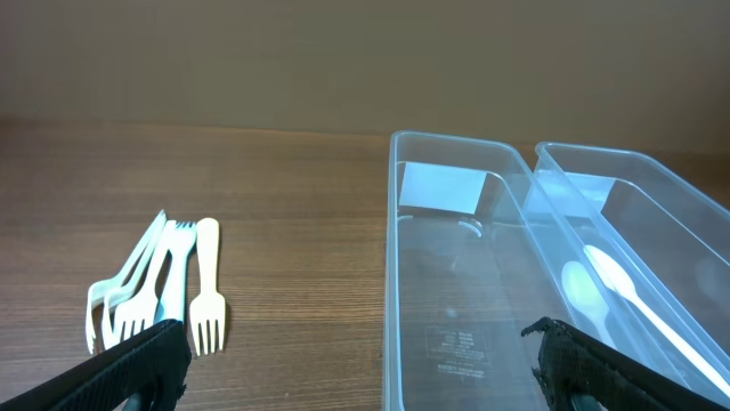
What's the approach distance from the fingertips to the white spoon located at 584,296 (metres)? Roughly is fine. 0.16
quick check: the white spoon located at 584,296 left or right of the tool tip right
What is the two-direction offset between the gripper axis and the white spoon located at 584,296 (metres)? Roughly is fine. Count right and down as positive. (0.17, 0.12)
